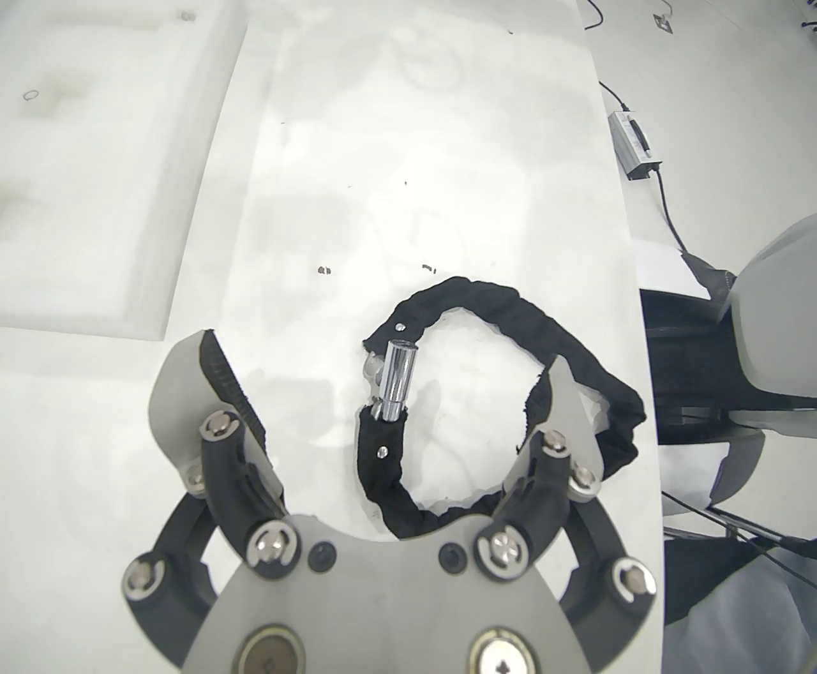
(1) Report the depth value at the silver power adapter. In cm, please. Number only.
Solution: 111.1
